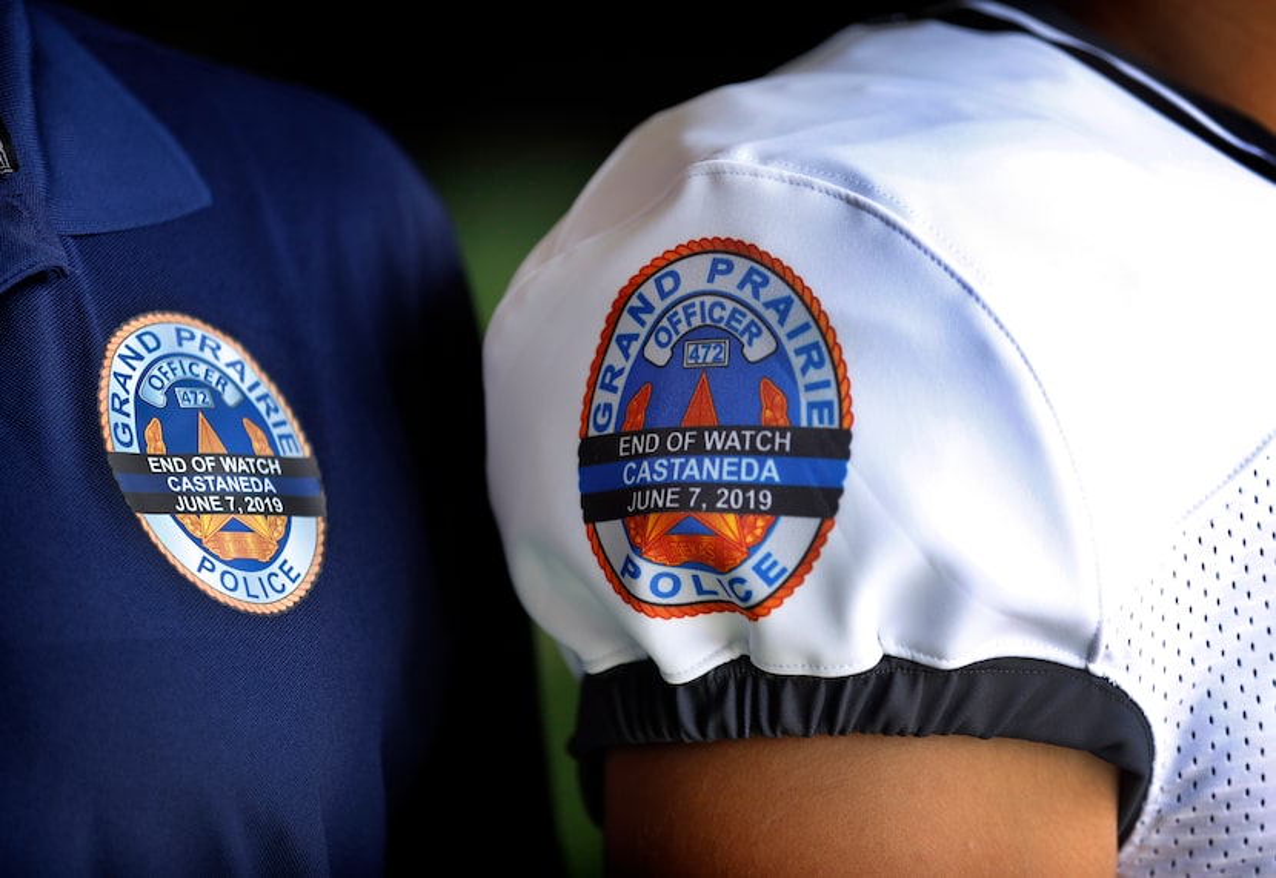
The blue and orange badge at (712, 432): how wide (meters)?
0.065 meters
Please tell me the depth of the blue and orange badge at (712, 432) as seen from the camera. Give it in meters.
0.437 meters
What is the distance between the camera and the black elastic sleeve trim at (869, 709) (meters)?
0.437 meters
